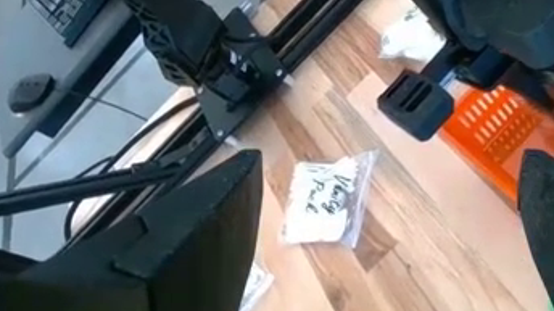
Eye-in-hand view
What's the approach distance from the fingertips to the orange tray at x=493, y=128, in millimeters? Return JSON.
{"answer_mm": 308}
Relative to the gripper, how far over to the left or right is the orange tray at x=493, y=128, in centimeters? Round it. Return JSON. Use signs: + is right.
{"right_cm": 12}
